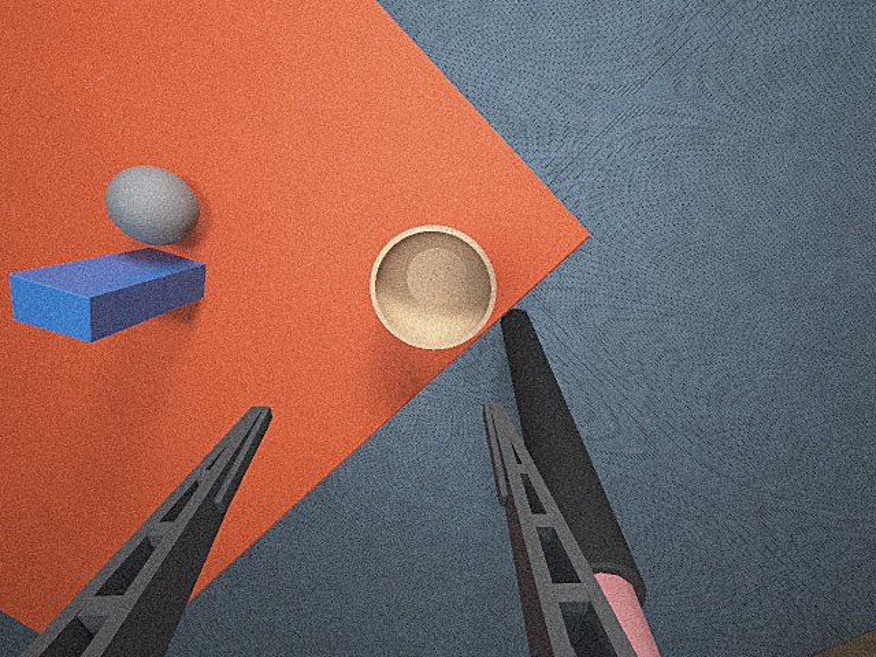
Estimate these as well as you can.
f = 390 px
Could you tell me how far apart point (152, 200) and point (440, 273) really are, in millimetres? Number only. 207
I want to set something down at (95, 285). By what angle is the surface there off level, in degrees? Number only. 90
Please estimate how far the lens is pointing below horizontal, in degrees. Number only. 70
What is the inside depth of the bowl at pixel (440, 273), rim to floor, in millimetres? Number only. 39
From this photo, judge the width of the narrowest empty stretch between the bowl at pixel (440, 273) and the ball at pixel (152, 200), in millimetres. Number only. 144
